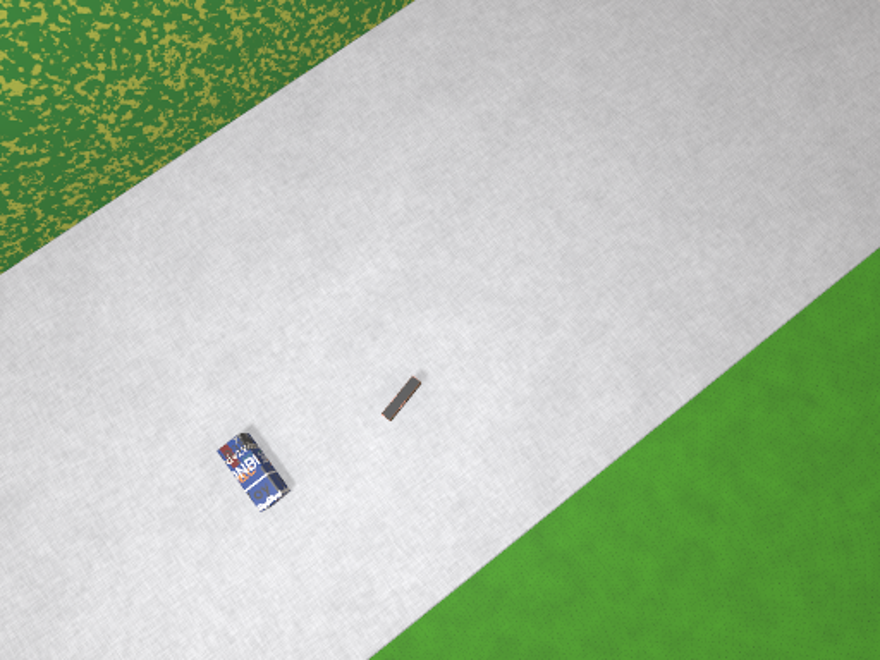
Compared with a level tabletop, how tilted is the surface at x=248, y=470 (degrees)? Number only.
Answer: 0
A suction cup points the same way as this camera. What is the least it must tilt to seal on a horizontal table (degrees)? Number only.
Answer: 10
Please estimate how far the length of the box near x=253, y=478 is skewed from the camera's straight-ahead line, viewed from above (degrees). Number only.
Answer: 39
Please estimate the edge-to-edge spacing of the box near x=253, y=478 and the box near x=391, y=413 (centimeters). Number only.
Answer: 13.2
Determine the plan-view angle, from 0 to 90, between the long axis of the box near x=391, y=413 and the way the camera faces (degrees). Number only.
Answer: 39
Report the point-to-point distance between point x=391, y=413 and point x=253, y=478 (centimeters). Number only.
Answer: 15.9
